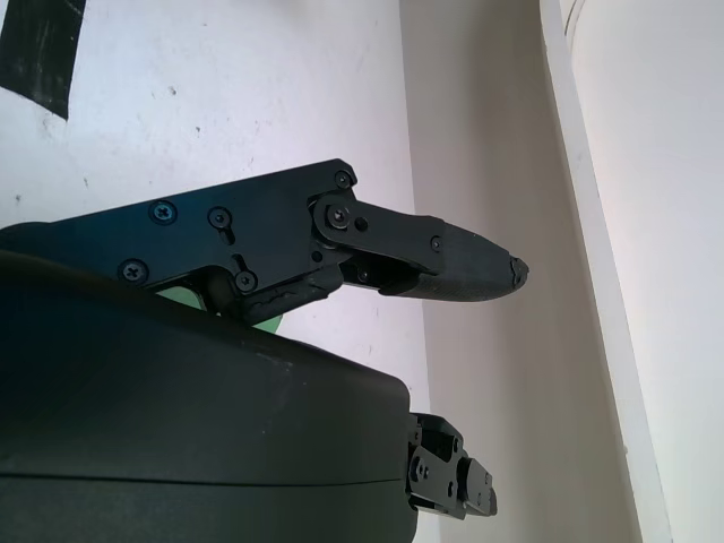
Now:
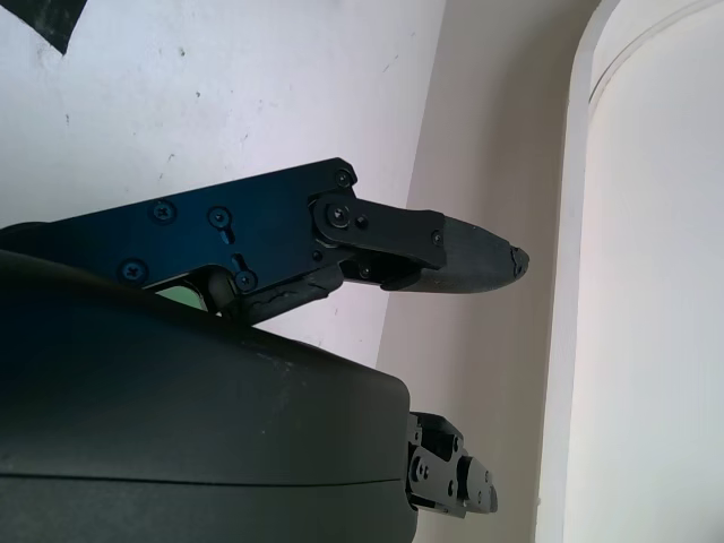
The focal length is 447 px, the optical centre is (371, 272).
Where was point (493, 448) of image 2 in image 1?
[565, 409]
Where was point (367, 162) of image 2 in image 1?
[361, 160]
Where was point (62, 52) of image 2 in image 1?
[65, 118]
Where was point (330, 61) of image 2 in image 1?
[309, 68]
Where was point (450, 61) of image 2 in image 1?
[418, 41]
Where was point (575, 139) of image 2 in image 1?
[564, 83]
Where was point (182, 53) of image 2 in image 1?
[173, 92]
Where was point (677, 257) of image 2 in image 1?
[698, 172]
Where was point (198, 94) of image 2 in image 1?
[198, 128]
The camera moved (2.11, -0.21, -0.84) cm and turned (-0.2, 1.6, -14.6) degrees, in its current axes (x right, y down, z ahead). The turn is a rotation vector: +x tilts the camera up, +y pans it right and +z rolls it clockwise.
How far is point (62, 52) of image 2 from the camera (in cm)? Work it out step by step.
Match in image 1: (65, 118)
Lens distortion: small
Corrected for the turn = (65, 118) rotated by (0.2, -1.6, 14.6) degrees = (96, 38)
Disparity in x = 96 − 62 = 34 px
Pixels from centre = 96 − 371 = -275 px
Depth = (focal length × move right − pixels from centre × move ahead) / disparity = (447 × 2.11 − (-275) × (-0.84)) / 34 = (943.17 − 231) / 34 = 712.17 / 34 = 20.9 cm
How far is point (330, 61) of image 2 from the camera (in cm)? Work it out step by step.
Match in image 1: (309, 68)
Lens distortion: small
Corrected for the turn = (309, 68) rotated by (0.2, -1.6, 14.6) degrees = (350, 55)
Disparity in x = 350 − 330 = 20 px
Pixels from centre = 350 − 371 = -21 px
Depth = (focal length × move right − pixels from centre × move ahead) / disparity = (447 × 2.11 − (-21) × (-0.84)) / 20 = (943.17 − 17.64) / 20 = 925.53 / 20 = 46.3 cm
